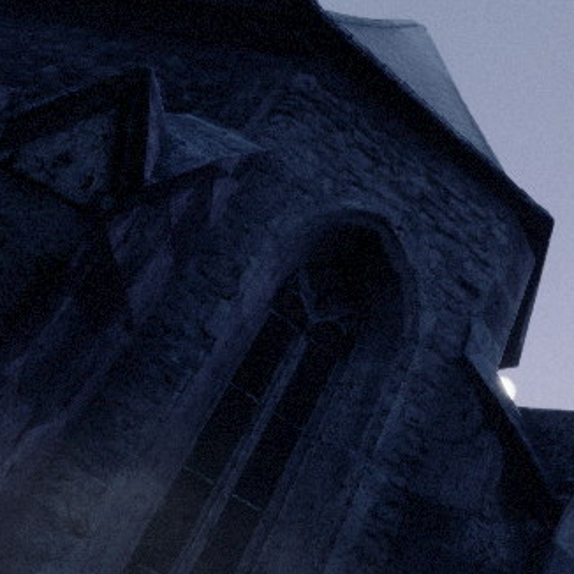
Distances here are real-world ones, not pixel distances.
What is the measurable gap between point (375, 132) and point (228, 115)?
3.90 feet

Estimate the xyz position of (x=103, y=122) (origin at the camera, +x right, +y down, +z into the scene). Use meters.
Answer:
(-0.77, -0.69, 2.44)

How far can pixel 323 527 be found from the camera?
3.62 metres

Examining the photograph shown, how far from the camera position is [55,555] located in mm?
2932

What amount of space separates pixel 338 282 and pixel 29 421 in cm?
275

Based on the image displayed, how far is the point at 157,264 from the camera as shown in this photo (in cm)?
315

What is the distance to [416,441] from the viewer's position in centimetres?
397

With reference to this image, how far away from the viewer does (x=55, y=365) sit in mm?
2524

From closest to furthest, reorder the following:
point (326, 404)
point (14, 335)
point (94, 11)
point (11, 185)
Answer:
point (14, 335)
point (11, 185)
point (326, 404)
point (94, 11)

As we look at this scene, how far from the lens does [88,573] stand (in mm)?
3096

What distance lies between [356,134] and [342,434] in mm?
2333

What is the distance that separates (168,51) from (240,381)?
3.00 meters

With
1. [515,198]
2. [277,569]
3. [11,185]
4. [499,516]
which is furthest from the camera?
[515,198]

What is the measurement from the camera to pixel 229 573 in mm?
3701

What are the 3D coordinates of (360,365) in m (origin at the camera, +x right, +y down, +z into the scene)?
(0.57, 0.62, 4.32)

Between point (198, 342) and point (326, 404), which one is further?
point (326, 404)

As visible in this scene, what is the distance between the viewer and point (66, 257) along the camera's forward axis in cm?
218

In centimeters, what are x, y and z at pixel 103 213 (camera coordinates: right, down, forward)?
(-73, -28, 228)

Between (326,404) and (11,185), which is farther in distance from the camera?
(326,404)

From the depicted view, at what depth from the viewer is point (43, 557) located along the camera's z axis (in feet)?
9.55

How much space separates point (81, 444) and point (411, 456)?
220cm

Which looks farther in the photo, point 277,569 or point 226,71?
point 226,71

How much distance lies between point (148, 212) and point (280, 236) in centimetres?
146
